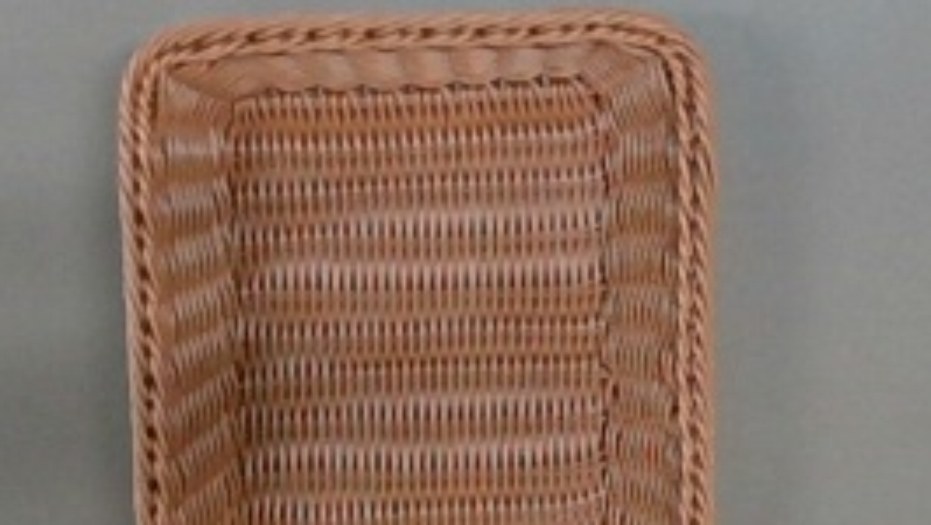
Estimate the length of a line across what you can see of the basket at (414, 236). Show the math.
Physical span ≈ 24.2 cm
Edge pixels: (136, 418), (709, 397)
Span in the image = √((709 − 136)² + (418 − 397)²) = 573 px
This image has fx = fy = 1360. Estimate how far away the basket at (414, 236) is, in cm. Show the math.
Depth = focal length × physical span / span in the image = 1360 × 24.2 / 573 = 57.4 cm
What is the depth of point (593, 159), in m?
0.617
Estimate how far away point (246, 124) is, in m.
0.609
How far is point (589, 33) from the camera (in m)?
0.564
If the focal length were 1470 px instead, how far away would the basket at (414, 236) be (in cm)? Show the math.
Depth = focal length × physical span / span in the image = 1470 × 24.2 / 573 = 62.1 cm
